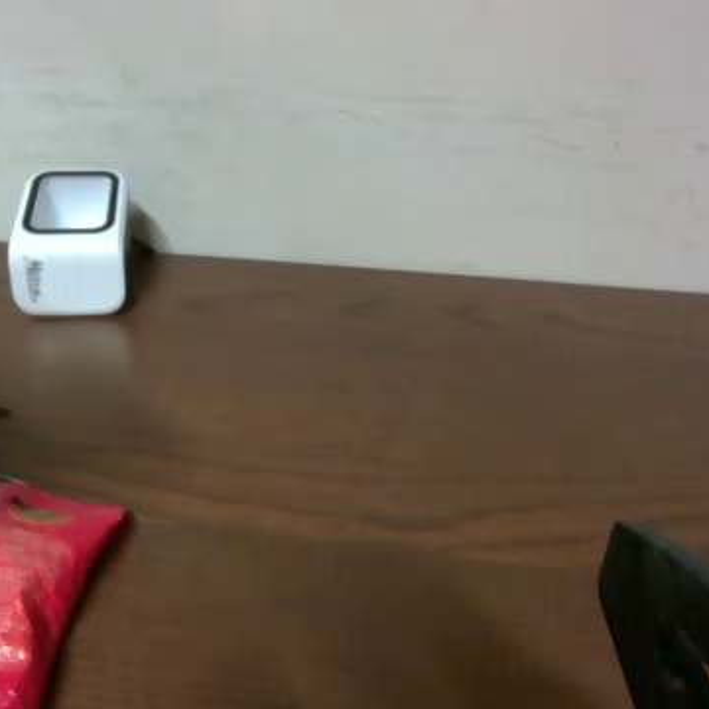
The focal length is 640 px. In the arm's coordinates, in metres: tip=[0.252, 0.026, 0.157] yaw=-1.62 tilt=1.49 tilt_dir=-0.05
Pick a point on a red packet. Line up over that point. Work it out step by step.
Red packet: at (28, 538)
Going straight down, the gripper lands: below the image
Gap right in the image ~ -0.102 m
Gap up in the image ~ 0.130 m
Image right, in the arm's axes = (cos(yaw), sin(yaw)) = (cos(-1.62), sin(-1.62)) = (-0.049, -0.999)
Image up, in the arm's axes = (-sin(yaw), cos(yaw)) = (0.999, -0.049)
Move = gap right * image right + gap up * image up = -0.102 * (-0.049, -0.999) + 0.130 * (0.999, -0.049) = (0.135, 0.096) m
Goal = tip + move = (0.252, 0.026) + (0.135, 0.096) = (0.387, 0.122) m
Distance to move = sqrt(0.135**2 + 0.096**2) = 0.166 m
Already lined up (within 0.02 m)? 0.166 >= 0.02, so no
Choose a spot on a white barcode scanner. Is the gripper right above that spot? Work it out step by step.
White barcode scanner: at (67, 243)
Going straight down, the gripper lands: below the image
Gap right in the image ~ -0.152 m
Gap up in the image ~ 0.391 m
Image right, in the arm's axes = (cos(yaw), sin(yaw)) = (cos(-1.62), sin(-1.62)) = (-0.049, -0.999)
Image up, in the arm's axes = (-sin(yaw), cos(yaw)) = (0.999, -0.049)
Move = gap right * image right + gap up * image up = -0.152 * (-0.049, -0.999) + 0.391 * (0.999, -0.049) = (0.398, 0.133) m
Goal = tip + move = (0.252, 0.026) + (0.398, 0.133) = (0.650, 0.159) m
Distance to move = sqrt(0.398**2 + 0.133**2) = 0.420 m
Lined up (within 0.02 m)? 0.420 >= 0.02, so no
